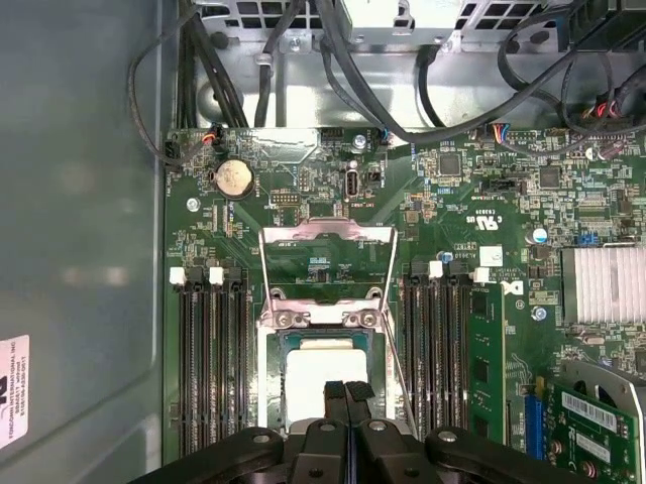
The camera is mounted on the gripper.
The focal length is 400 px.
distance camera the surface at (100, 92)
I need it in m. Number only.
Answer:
0.163
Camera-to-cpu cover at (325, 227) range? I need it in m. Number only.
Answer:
0.175
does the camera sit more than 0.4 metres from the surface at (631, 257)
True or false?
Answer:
False
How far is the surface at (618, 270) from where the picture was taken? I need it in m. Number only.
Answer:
0.221
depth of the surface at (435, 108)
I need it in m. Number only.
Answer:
0.245
